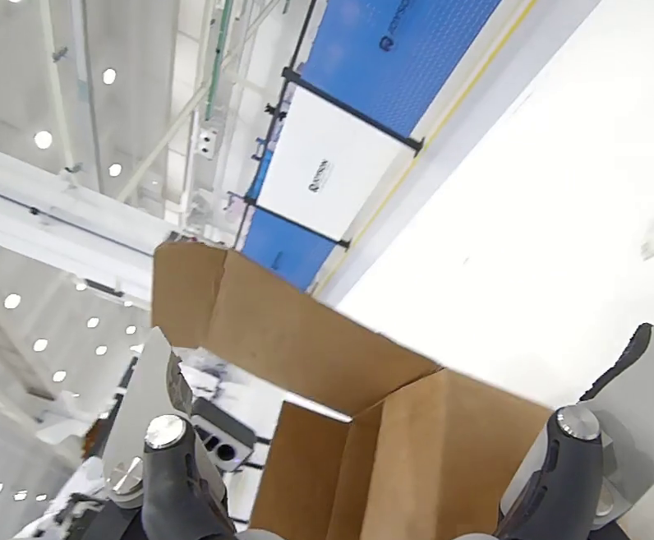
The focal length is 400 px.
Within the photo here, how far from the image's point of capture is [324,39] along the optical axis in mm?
2698

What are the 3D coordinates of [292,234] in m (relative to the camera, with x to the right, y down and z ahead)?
(-0.352, -0.307, 3.882)

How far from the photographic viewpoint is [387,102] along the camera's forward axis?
2.89 m

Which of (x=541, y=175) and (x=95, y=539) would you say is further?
(x=541, y=175)

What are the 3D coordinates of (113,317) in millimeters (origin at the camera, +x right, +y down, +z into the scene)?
(-2543, 596, 5011)

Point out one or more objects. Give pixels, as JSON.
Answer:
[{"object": "carton", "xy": [446, 445]}]

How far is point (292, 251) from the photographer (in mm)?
3998

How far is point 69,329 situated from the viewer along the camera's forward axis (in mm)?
4914

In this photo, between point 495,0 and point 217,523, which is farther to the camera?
point 495,0

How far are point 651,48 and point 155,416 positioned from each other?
299 mm

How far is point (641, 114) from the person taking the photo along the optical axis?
19.1cm

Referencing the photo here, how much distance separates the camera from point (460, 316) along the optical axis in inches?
11.48

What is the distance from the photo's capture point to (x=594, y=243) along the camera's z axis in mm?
188

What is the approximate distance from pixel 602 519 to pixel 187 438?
0.09 m

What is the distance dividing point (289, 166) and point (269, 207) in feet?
1.52

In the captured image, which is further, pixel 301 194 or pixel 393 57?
pixel 301 194

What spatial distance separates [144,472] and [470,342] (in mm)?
229

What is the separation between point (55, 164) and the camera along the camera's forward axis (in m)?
4.44
